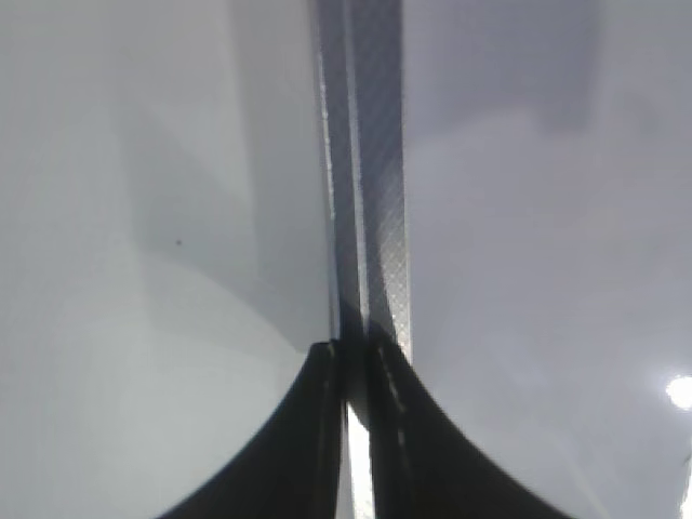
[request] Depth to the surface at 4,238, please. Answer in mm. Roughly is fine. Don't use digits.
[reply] one hundred eleven millimetres
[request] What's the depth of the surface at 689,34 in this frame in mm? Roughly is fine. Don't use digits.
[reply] one hundred eleven millimetres
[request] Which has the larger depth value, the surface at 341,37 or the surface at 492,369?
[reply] the surface at 492,369
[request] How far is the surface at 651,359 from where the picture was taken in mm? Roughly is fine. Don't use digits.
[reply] one hundred thirty-three millimetres
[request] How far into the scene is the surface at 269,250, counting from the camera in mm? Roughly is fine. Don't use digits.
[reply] one hundred fifteen millimetres
